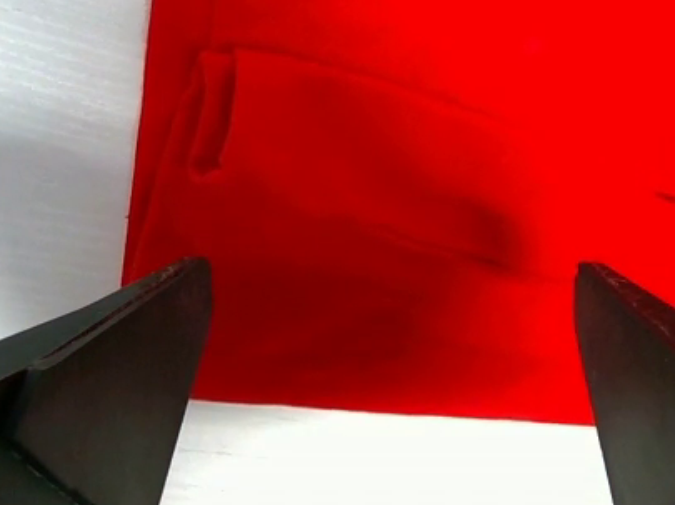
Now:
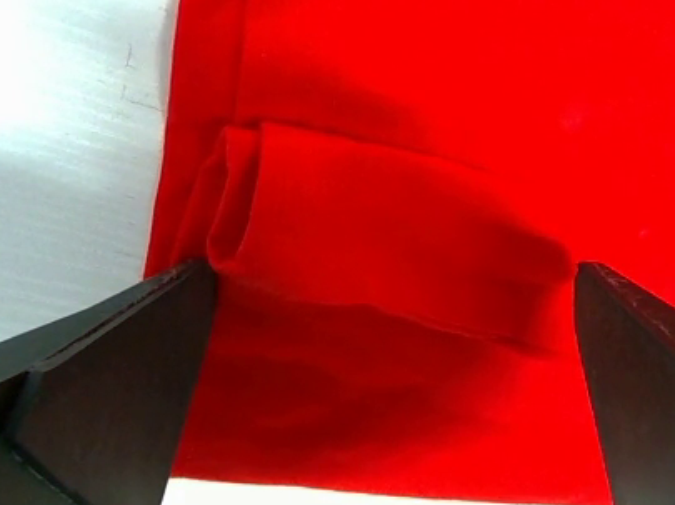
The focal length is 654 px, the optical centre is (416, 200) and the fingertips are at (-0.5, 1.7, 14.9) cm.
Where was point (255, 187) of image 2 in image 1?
[232, 110]
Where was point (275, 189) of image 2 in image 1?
[252, 111]
